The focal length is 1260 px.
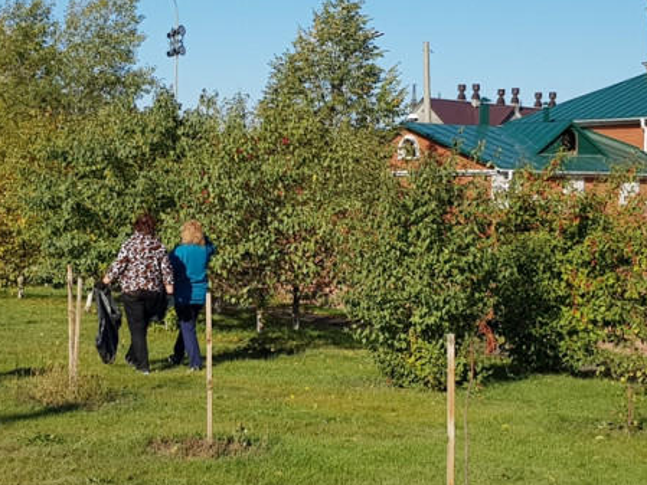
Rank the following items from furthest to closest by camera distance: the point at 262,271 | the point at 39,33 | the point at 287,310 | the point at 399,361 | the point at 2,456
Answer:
the point at 39,33 > the point at 287,310 > the point at 262,271 > the point at 399,361 > the point at 2,456

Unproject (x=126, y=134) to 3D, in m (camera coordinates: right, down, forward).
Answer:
(-2.83, -1.55, 18.02)

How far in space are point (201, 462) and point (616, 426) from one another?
3.83 m

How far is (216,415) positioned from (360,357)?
16.5 ft

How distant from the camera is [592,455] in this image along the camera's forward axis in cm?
942

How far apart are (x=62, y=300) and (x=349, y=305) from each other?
11.3m

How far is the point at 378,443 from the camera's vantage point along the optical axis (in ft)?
31.4

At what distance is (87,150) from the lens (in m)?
17.8

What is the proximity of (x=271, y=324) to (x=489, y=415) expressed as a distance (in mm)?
8735

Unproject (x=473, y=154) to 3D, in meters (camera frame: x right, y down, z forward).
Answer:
(1.59, -0.94, 13.42)

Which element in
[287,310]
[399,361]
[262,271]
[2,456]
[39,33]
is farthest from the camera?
[39,33]

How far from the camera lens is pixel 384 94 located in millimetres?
35445

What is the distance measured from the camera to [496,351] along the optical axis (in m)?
15.5

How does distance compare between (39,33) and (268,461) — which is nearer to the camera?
(268,461)

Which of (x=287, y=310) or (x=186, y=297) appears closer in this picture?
(x=186, y=297)

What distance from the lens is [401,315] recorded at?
12.5 m

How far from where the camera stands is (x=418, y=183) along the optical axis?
12.6 m

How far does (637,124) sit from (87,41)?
1787 centimetres

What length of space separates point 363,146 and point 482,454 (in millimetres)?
10000

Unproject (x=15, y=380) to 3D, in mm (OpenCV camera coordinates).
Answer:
(-2969, 1332, 12110)

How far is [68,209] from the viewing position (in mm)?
17602

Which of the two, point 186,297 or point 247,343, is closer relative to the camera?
point 186,297

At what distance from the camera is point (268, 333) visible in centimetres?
1802
